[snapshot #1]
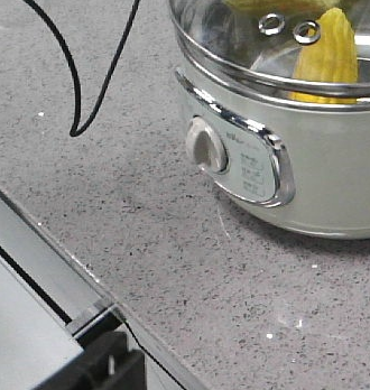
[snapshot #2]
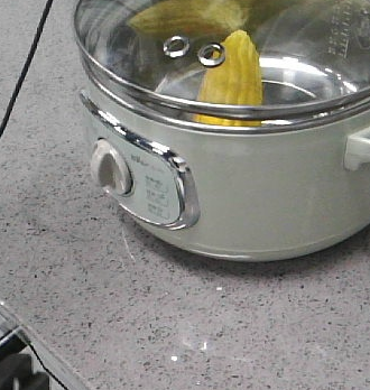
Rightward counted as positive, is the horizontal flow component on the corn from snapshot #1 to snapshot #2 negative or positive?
Negative.
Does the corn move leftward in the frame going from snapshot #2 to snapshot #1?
No.
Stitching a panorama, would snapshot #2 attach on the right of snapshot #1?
Yes.
